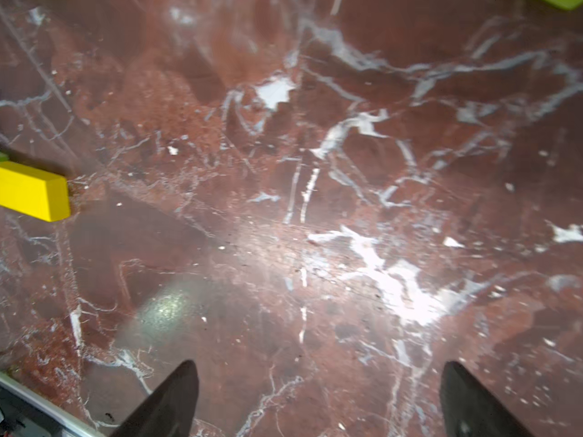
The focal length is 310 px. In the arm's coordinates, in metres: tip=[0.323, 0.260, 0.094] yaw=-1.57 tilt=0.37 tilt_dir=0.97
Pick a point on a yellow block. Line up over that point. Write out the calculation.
Yellow block: pixel (30, 191)
Where the gripper would land: (365, 255)
Gap right in the picture: about -0.242 m
Gap up in the picture: about 0.022 m
Picture right, in the arm's axes = (cos(yaw), sin(yaw)) = (cos(-1.57), sin(-1.57)) = (0.001, -1.000)
Picture up, in the arm's axes = (-sin(yaw), cos(yaw)) = (1.000, 0.001)
Move = gap right * picture right + gap up * picture up = -0.242 * (0.001, -1.000) + 0.022 * (1.000, 0.001) = (0.022, 0.242) m
Target = tip + move = (0.323, 0.260) + (0.022, 0.242) = (0.345, 0.502) m
Length of the move = sqrt(0.022^2 + 0.242^2) = 0.243 m
Lined up before the move (within 0.02 m)? 0.243 >= 0.02, so no
